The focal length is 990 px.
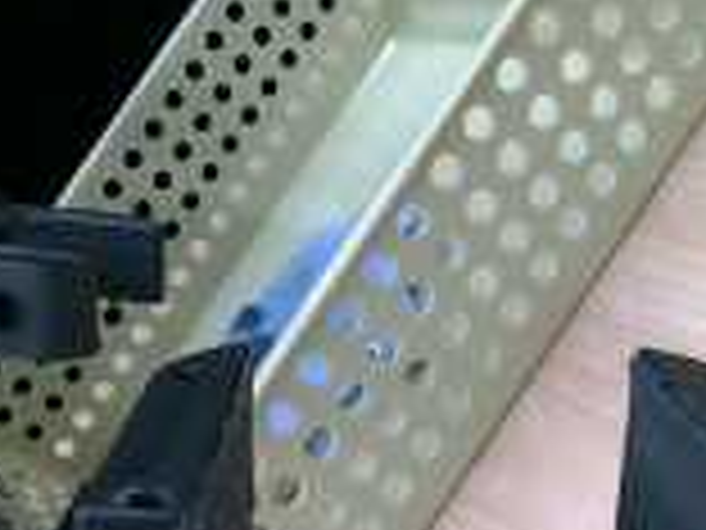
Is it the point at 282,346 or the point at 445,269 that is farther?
the point at 445,269

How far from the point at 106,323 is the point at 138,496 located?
36.2 cm

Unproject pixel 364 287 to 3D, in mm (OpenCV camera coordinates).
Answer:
(3, 6, 245)

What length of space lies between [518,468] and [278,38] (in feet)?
0.762

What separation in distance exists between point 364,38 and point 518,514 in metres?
0.253

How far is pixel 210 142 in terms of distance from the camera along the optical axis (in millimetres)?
424

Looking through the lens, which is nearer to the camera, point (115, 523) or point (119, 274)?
point (115, 523)

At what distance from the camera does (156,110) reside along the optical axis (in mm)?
411

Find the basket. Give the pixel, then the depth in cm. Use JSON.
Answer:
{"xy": [518, 101], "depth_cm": 25.6}

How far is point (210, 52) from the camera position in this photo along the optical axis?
1.373 feet

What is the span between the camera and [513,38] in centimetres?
25.0

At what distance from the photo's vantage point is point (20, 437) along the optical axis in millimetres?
412

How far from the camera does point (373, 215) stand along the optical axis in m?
0.239

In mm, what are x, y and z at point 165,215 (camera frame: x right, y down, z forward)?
(-80, -21, 422)

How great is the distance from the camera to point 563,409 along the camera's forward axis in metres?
0.275

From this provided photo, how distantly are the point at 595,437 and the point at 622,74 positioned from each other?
9.9cm

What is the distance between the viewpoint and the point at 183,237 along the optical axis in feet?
1.403

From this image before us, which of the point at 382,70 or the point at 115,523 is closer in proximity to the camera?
the point at 115,523
